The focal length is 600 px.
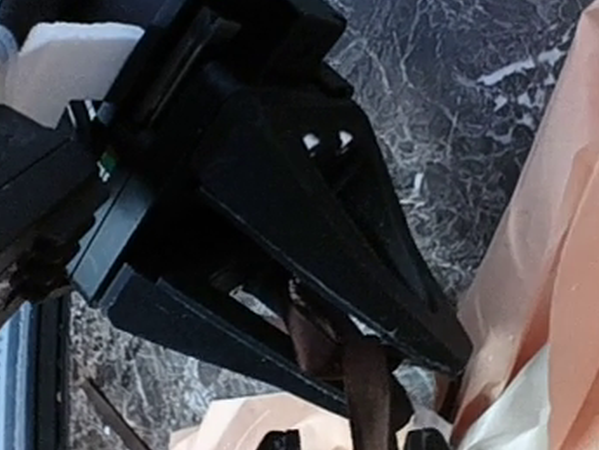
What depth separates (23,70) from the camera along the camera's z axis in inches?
3.81

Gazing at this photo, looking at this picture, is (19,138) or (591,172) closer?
(19,138)

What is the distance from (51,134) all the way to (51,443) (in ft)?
1.09

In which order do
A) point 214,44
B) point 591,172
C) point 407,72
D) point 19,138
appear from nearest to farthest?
point 19,138 → point 214,44 → point 591,172 → point 407,72

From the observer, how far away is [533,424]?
0.449 ft

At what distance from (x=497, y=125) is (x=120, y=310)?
0.17 meters

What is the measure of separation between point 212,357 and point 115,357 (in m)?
0.22

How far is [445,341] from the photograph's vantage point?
0.437ft

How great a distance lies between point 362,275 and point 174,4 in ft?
0.23

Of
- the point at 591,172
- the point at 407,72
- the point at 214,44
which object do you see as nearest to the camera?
the point at 214,44

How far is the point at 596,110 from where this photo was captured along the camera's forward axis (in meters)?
0.16

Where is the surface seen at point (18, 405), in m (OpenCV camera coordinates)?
(-0.203, 0.134, 0.387)

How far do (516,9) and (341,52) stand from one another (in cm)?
9.8

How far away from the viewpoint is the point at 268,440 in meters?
0.09

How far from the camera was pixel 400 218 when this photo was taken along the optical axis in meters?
0.16

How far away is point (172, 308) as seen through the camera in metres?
0.14

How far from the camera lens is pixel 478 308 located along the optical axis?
0.535 feet

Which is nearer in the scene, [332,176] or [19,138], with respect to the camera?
[19,138]

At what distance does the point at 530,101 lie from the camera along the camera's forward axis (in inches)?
8.87

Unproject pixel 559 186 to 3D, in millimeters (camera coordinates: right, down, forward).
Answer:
(73, -10, 156)

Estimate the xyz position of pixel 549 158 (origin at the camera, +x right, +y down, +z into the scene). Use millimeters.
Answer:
(74, -18, 164)

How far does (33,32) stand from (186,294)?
0.07 metres
